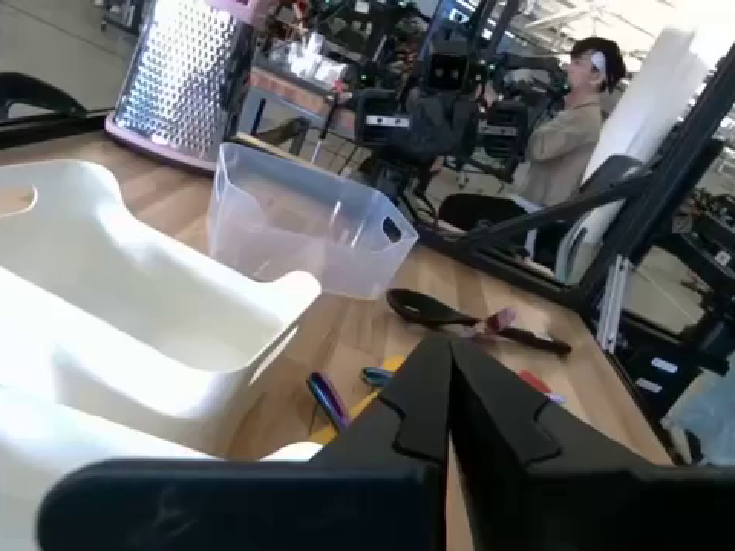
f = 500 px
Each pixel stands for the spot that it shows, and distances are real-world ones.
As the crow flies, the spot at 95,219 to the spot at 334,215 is 0.27 metres.
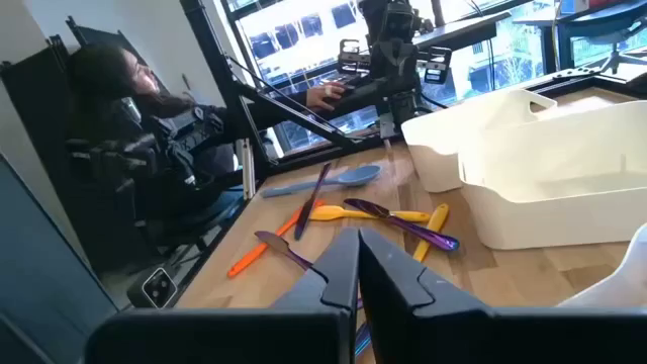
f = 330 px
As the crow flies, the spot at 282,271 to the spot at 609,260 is 0.34 metres.
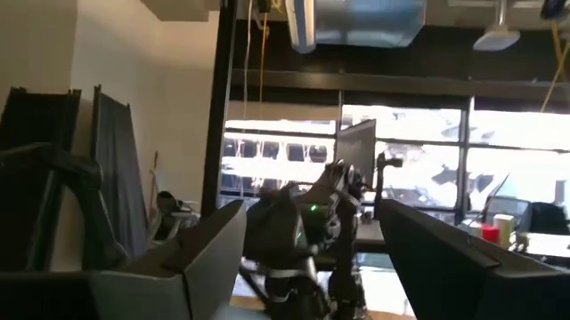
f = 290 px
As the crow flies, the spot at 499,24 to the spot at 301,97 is 2.34 metres.
